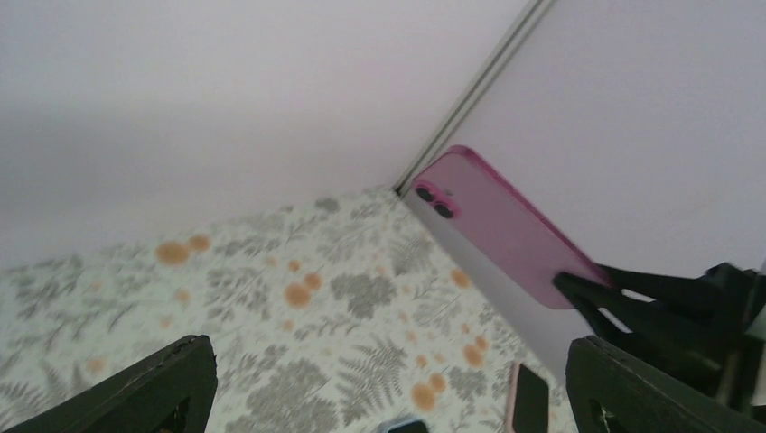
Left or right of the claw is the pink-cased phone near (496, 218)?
Right.
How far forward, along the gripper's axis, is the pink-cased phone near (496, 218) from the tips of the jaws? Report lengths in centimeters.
15 cm.
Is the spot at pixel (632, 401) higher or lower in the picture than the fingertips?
Lower.
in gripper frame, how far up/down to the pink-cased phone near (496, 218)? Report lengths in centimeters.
Down: 4 cm.
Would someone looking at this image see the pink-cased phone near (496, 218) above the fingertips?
Yes.
